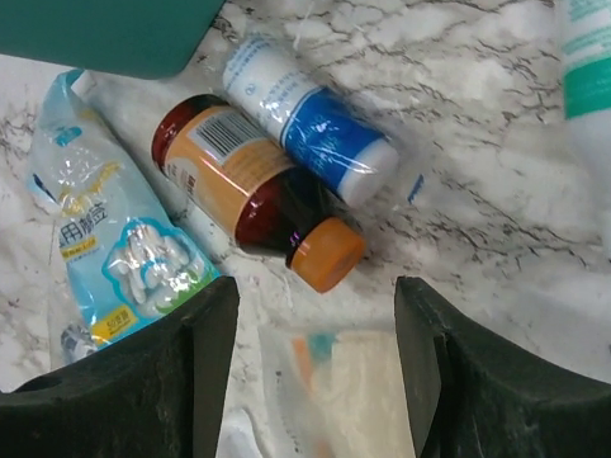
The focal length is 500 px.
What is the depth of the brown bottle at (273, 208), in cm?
21.3
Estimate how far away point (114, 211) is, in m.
0.264
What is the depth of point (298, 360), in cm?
23.0
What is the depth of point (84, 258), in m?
0.271
